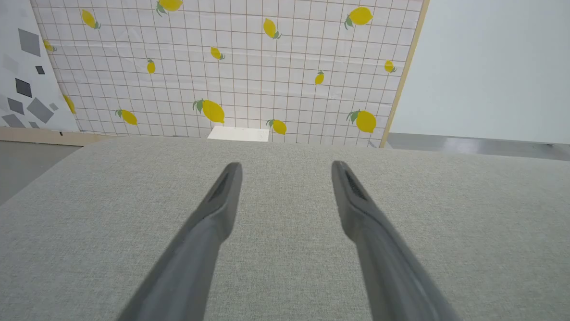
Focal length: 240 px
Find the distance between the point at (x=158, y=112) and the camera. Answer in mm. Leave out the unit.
910
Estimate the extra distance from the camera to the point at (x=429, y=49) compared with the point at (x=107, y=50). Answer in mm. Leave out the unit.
178
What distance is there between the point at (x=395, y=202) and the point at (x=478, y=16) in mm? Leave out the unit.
1047
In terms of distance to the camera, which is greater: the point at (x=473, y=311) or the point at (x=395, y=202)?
point at (x=395, y=202)
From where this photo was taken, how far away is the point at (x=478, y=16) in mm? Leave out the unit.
885
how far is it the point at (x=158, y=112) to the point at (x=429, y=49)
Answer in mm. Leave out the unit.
1124
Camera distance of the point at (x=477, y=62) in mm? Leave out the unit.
980
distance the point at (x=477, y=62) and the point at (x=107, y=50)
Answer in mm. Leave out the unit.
1453
